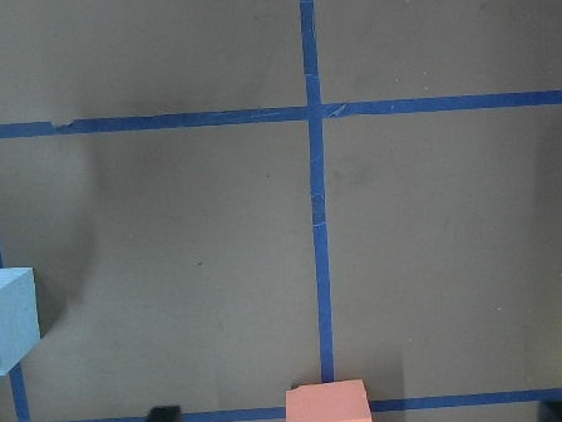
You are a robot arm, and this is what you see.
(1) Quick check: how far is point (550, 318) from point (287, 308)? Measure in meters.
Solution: 0.208 m
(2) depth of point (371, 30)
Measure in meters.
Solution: 0.411 m
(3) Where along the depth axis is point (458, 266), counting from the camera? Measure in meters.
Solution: 0.446 m
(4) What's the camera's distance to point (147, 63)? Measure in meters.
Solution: 0.421 m
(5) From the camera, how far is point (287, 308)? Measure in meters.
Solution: 0.457 m
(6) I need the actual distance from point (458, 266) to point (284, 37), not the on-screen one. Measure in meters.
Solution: 0.217 m
